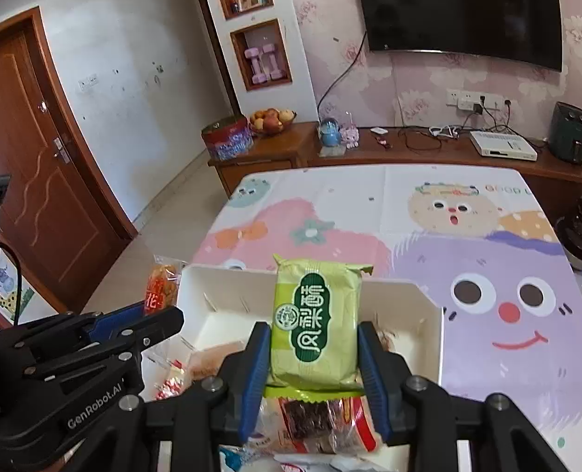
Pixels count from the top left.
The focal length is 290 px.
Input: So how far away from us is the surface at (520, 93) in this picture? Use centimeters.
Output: 102.9
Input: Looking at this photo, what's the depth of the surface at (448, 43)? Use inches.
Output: 39.8
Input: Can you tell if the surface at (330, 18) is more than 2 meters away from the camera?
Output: No
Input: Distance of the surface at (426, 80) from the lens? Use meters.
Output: 1.232
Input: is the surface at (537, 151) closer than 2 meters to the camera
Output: Yes
